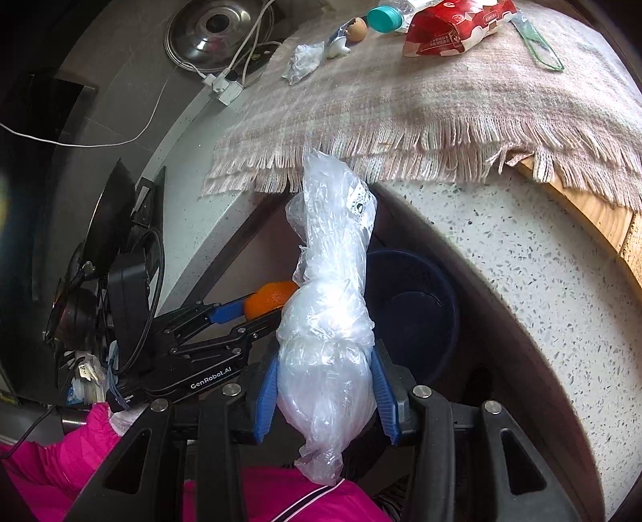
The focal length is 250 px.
The vector from the speckled stone counter at 501,249 to the basket at 417,313 has a length of 18.7 in.
Measured from the camera, the farther of the power strip at 225,86 and the basket at 417,313 is the basket.
The fringed pink-white cloth at 401,112 sits 6.0 in from the camera.
In this image, the depth of the spot at pixel 436,408 is roughly 2.5 in.
The orange peel at 271,299 sits 9.2 in from the camera.
The spot at pixel 217,213 is at a depth of 10.6 in.
